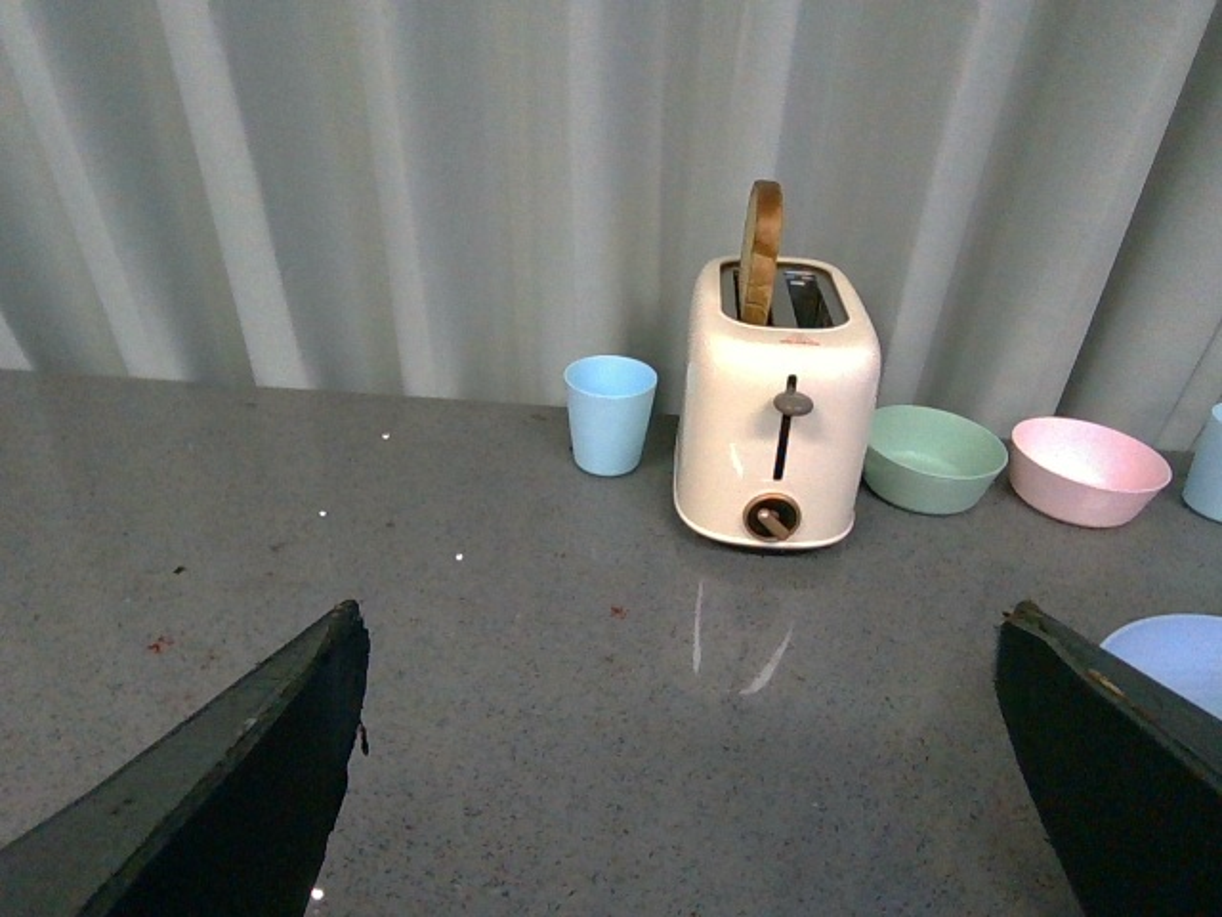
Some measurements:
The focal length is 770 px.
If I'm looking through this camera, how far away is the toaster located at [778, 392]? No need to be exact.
Looking through the camera, the toaster located at [778, 392] is about 19 in away.

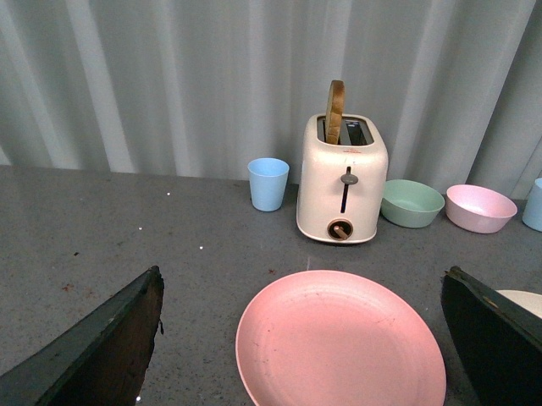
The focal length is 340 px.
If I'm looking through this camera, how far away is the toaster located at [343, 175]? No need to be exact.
Looking through the camera, the toaster located at [343, 175] is about 19 in away.

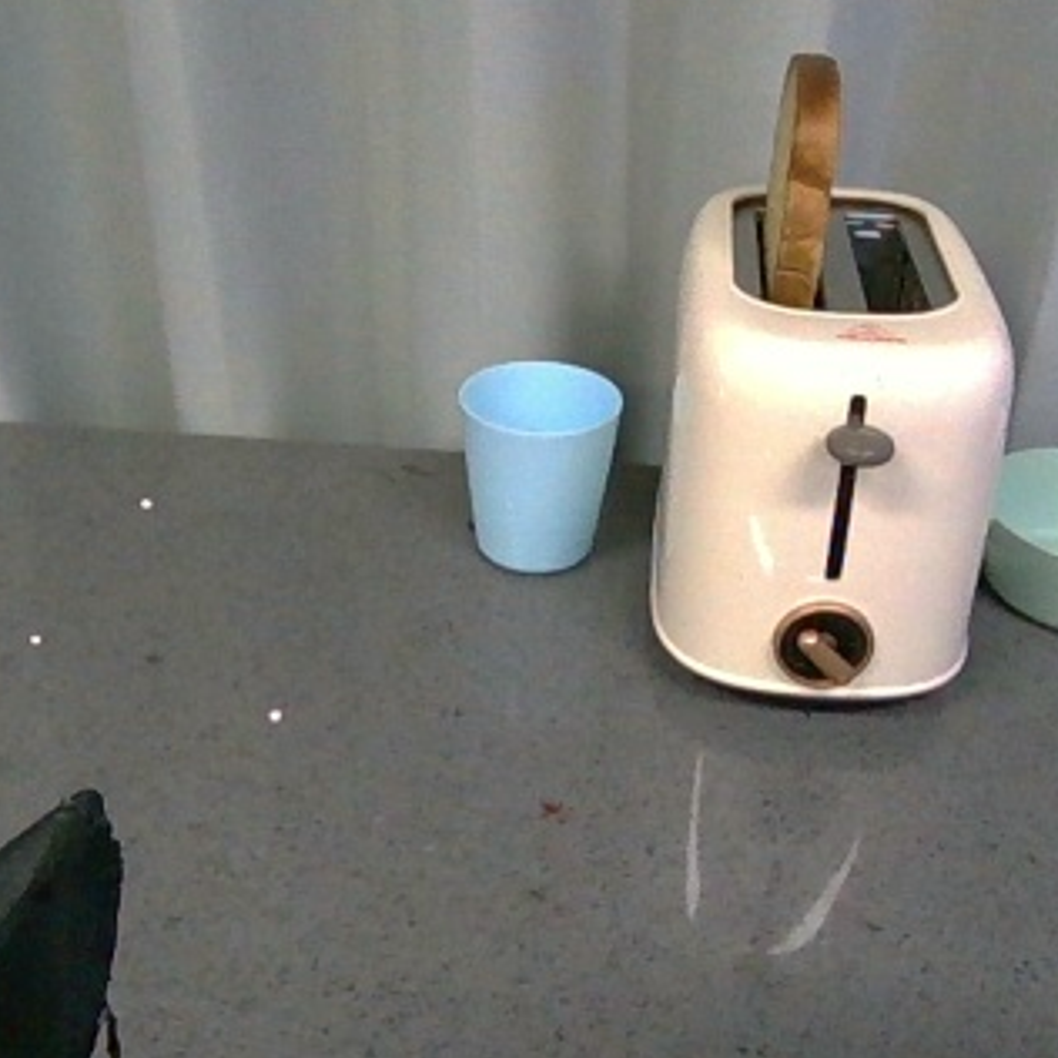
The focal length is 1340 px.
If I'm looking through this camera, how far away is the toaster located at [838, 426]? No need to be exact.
Looking through the camera, the toaster located at [838, 426] is about 19 in away.

